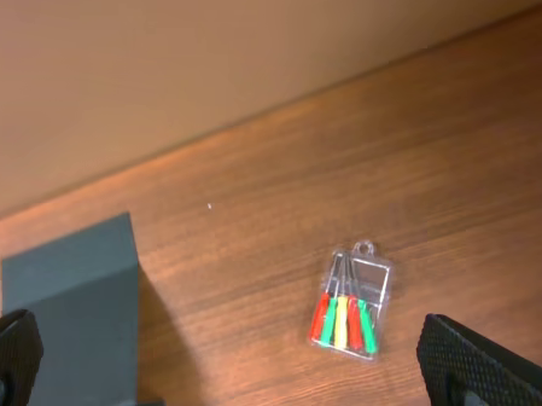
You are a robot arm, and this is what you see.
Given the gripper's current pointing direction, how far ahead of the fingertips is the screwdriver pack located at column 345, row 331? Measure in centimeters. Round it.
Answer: 24 centimeters
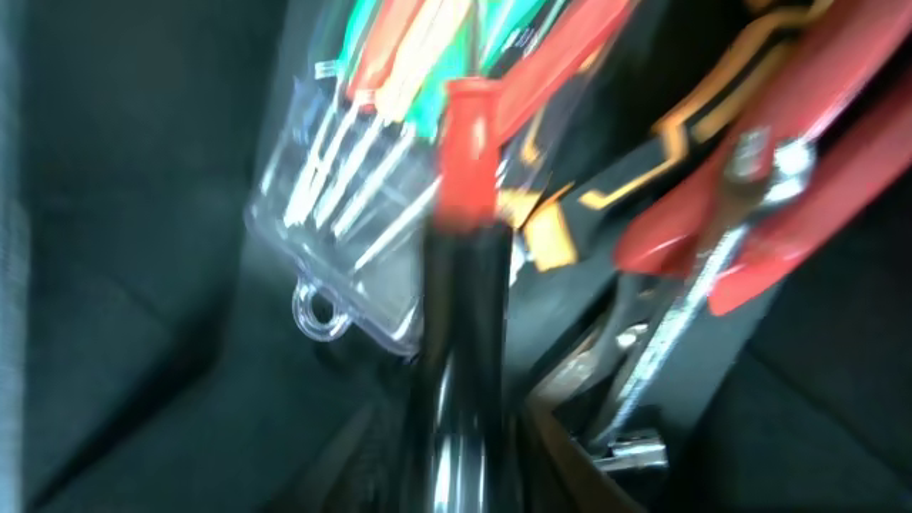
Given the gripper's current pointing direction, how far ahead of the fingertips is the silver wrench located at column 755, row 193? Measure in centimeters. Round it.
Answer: 2 centimeters
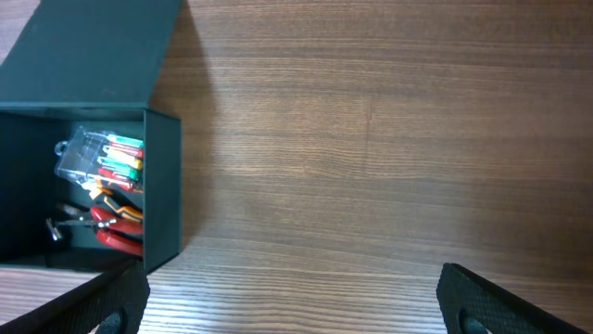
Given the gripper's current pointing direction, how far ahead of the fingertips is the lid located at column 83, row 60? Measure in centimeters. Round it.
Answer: 29 centimeters
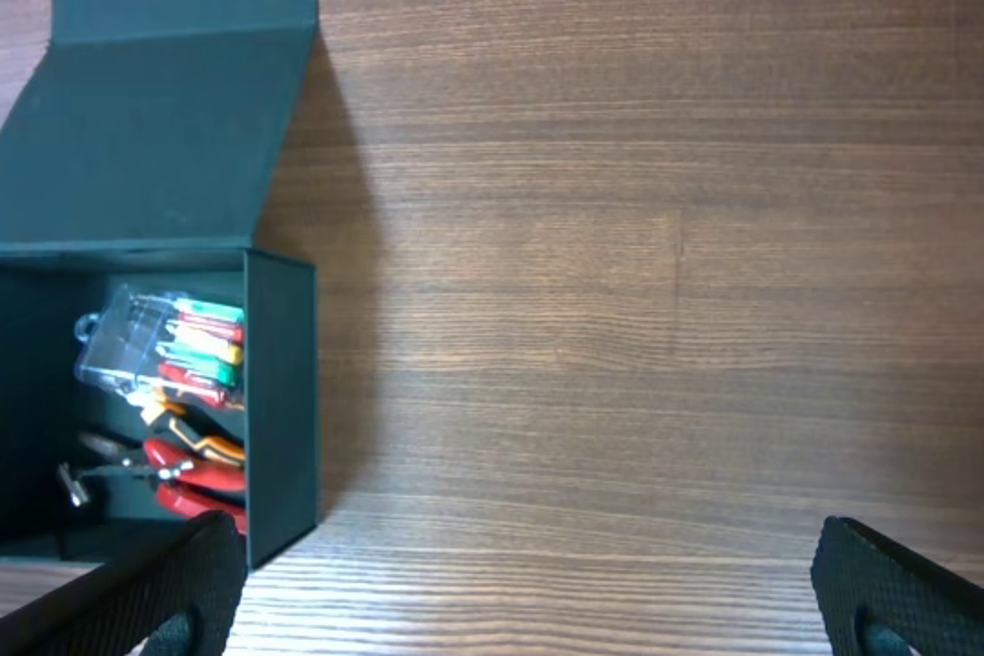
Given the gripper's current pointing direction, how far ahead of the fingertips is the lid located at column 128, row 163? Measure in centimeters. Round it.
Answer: 29 centimeters
